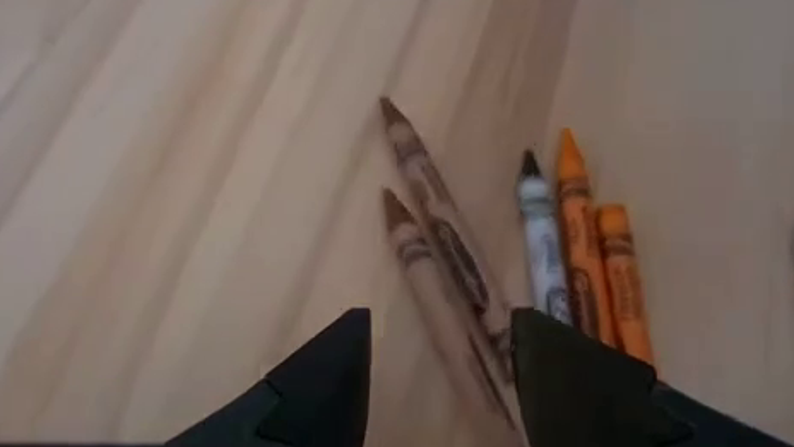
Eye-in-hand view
In standard pixel coordinates, does the brown crayon near x=452, y=322 have a smaller x-coordinate than the orange crayon near x=589, y=293? yes
Reading the image from right to left, which do you come to first, the brown crayon near x=452, y=322 or the orange crayon near x=589, y=293? the orange crayon
